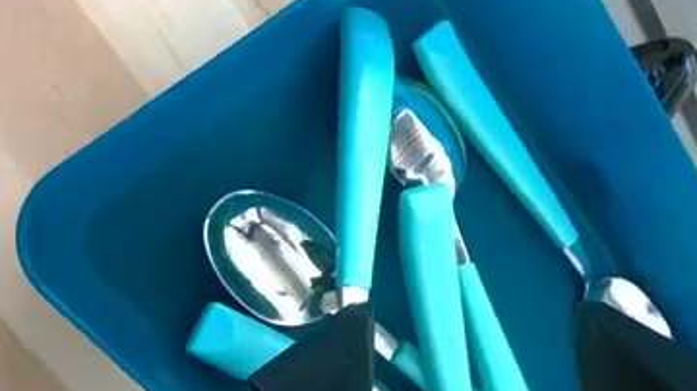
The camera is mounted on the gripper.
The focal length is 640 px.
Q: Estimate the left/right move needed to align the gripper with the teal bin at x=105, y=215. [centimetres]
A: Left: 11.3 cm
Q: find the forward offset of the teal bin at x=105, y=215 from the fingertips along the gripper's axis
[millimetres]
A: 91 mm
